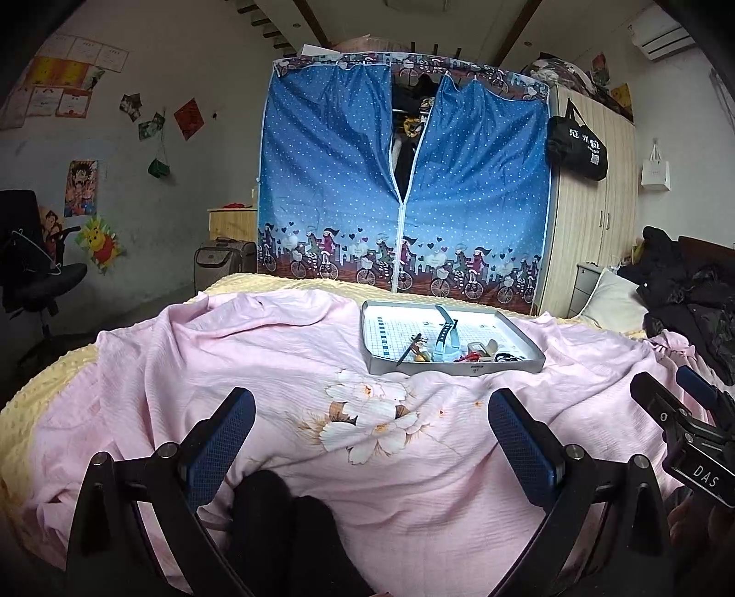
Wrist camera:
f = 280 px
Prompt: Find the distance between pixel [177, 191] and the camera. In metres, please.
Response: about 1.846 m

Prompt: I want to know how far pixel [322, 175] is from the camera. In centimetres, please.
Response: about 126.0 cm

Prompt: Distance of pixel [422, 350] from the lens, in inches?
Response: about 20.7 in

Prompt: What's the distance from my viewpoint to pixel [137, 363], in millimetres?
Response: about 258 mm

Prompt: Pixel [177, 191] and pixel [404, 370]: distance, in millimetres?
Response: about 2465 mm

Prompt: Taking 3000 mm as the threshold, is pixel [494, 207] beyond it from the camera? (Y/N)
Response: N

